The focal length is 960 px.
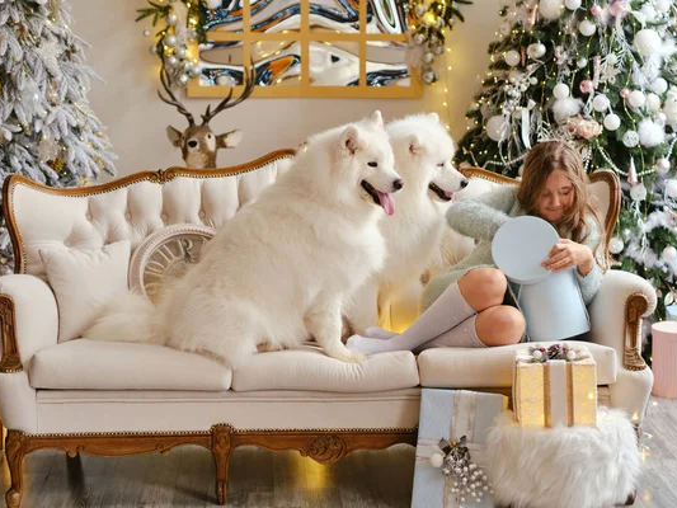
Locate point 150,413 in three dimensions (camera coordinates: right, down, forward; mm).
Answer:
(-559, 474, 2855)

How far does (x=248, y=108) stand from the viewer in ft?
17.9

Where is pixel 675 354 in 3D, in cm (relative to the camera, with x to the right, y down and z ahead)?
(141, 42, 399)

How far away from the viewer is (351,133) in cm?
280

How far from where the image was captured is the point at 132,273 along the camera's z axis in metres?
3.32

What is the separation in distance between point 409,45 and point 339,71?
0.42 metres

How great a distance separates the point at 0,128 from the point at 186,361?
216cm

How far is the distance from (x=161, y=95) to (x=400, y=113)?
4.44 ft

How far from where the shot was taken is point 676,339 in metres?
3.97

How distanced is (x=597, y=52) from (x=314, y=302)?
2.20 metres

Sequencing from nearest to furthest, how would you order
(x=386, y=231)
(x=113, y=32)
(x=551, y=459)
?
1. (x=551, y=459)
2. (x=386, y=231)
3. (x=113, y=32)

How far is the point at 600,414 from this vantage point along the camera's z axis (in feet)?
8.86

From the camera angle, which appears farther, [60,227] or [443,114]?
[443,114]

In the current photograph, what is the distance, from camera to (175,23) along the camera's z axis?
5237 mm

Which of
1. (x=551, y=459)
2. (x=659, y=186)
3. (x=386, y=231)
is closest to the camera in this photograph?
(x=551, y=459)

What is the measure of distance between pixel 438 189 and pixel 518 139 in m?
1.38

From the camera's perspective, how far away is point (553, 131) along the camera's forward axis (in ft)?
14.7

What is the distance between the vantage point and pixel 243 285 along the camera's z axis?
2.88 metres

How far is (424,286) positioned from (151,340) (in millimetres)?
1000

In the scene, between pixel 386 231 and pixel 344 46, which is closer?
pixel 386 231

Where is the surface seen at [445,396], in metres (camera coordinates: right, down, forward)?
(0.31, 0.42, 2.79)

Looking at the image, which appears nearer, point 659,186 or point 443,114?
point 659,186

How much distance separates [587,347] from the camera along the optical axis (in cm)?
283
